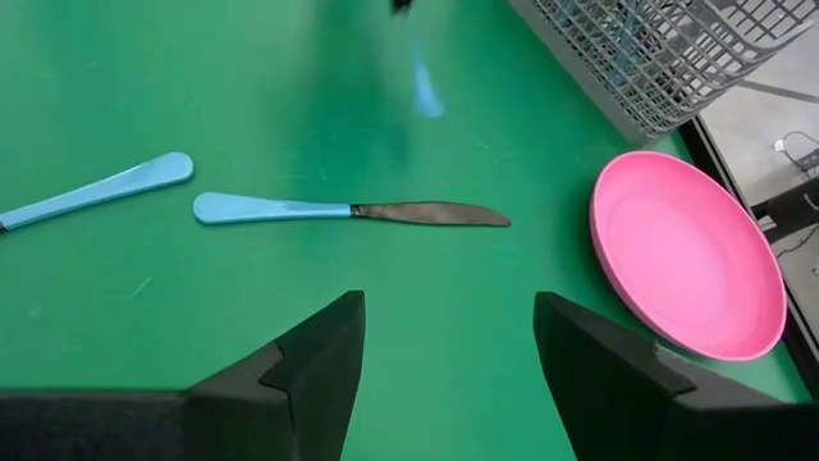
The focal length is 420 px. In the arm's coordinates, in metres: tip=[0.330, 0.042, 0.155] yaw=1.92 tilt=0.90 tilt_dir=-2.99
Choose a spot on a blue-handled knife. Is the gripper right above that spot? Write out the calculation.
Blue-handled knife: pixel (347, 210)
Going straight down, the gripper lands at: (364, 394)
Error right in the picture ≈ -0.021 m
Error up in the picture ≈ 0.121 m
Picture right, in the arm's axes = (cos(yaw), sin(yaw)) = (cos(1.92), sin(1.92)) = (-0.342, 0.940)
Picture up, in the arm's axes = (-sin(yaw), cos(yaw)) = (-0.940, -0.342)
Move = error right × picture right + error up × picture up = -0.021 × (-0.342, 0.940) + 0.121 × (-0.940, -0.342) = (-0.107, -0.061) m
New position = tip + move = (0.330, 0.042) + (-0.107, -0.061) = (0.223, -0.019) m
Length of the move = √((-0.107)² + (-0.061)²) = 0.123 m
Lined up (within 0.02 m)? 0.123 ≥ 0.02, so no
